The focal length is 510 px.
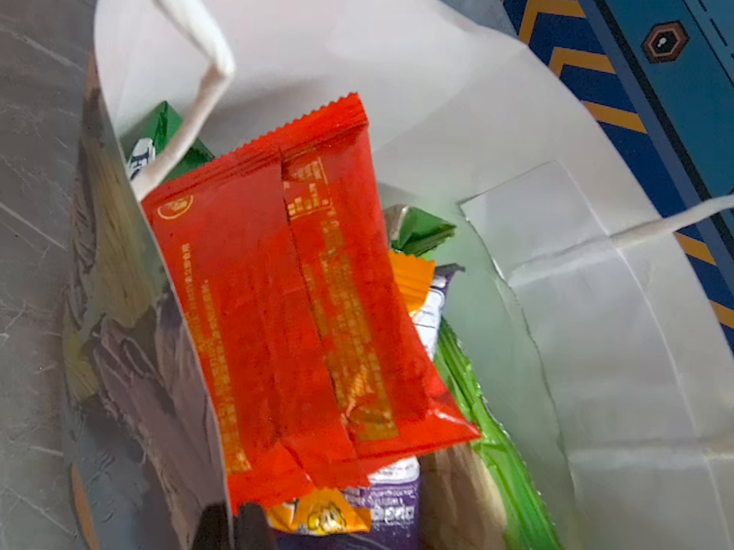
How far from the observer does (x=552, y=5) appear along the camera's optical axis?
0.791 m

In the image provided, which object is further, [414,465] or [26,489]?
[26,489]

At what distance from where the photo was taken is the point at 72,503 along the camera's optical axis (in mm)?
255

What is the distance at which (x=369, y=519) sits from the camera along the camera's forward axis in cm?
17.0

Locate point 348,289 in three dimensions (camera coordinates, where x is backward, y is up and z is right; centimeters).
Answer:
(-13.7, -0.3, -0.6)

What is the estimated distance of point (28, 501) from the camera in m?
0.268

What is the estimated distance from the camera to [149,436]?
121 millimetres

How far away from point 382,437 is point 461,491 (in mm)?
88

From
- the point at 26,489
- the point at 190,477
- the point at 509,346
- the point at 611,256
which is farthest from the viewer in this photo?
the point at 26,489

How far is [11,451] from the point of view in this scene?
0.268 m

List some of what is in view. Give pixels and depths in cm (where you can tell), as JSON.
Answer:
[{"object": "red packet", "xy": [303, 309], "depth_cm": 13.7}, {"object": "green packet", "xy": [516, 505], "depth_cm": 19.6}, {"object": "white cord handle", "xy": [186, 7]}]

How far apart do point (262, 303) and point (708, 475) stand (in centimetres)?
15.6

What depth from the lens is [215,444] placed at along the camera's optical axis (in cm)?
9.2

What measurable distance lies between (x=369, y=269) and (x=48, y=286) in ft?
0.878

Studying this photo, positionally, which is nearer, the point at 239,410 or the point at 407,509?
the point at 239,410

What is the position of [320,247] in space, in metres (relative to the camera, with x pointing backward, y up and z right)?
(-0.142, 0.007, -0.014)

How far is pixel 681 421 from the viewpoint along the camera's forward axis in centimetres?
20.5

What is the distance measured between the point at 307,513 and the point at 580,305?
5.05 inches
